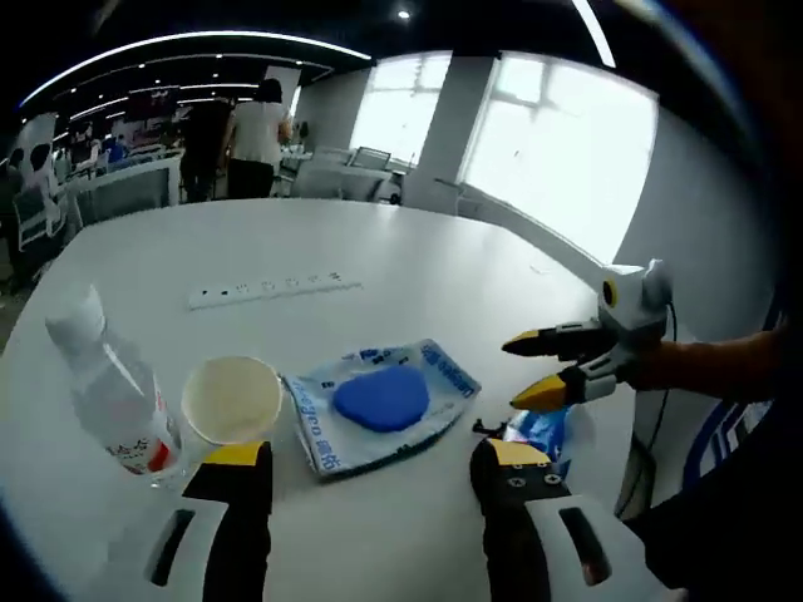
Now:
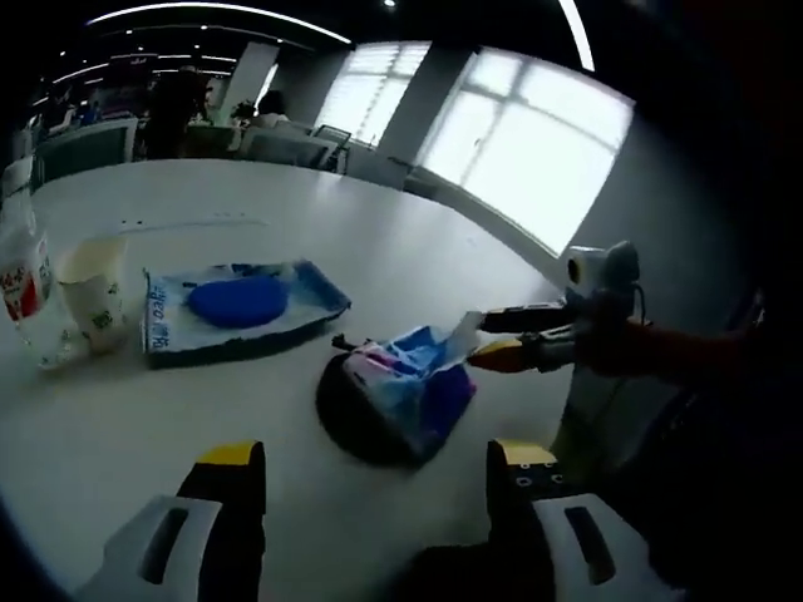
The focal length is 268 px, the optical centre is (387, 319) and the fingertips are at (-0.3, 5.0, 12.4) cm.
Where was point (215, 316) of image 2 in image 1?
[370, 421]
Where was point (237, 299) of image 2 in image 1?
[384, 397]
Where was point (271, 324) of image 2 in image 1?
[423, 421]
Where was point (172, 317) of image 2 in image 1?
[329, 429]
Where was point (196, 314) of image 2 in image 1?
[349, 419]
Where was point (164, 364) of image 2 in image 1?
[334, 477]
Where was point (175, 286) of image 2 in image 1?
[315, 388]
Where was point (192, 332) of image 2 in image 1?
[355, 443]
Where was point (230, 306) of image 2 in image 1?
[381, 407]
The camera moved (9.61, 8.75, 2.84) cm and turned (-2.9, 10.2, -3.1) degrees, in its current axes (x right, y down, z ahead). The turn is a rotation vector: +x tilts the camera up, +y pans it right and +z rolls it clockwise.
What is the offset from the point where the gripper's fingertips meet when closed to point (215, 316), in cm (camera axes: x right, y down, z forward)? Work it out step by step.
In image 1: (370, 421)
Lens distortion: too large to triangulate
Estimated depth: about 20.9 cm
Right of the camera: about -15.8 cm
Down from the camera: about -0.2 cm
Offset = (right, down, depth) - fingertips = (-15.8, -0.2, 20.9) - (-0.3, 5.0, 12.4) = (-15.5, -5.2, 8.5) cm
Is that point where the fingertips would close? no
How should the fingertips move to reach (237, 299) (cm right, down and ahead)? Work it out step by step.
In image 1: (384, 397)
Lens distortion: too large to triangulate
Estimated depth: about 23.7 cm
Right of the camera: about -15.0 cm
Down from the camera: about -2.0 cm
Offset = (right, down, depth) - fingertips = (-15.0, -2.0, 23.7) - (-0.3, 5.0, 12.4) = (-14.7, -7.0, 11.3) cm
Is that point where the fingertips would close? no
